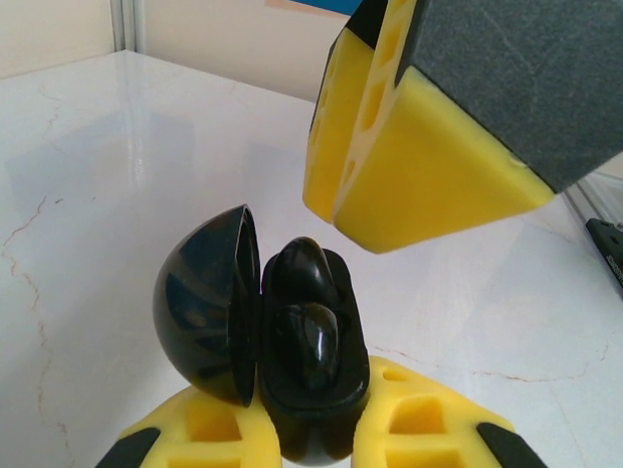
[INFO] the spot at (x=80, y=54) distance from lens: 61.5 cm.
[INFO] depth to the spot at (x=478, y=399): 23.9 cm.
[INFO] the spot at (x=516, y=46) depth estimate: 6.0 cm.
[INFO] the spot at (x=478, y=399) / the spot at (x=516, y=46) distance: 23.2 cm.
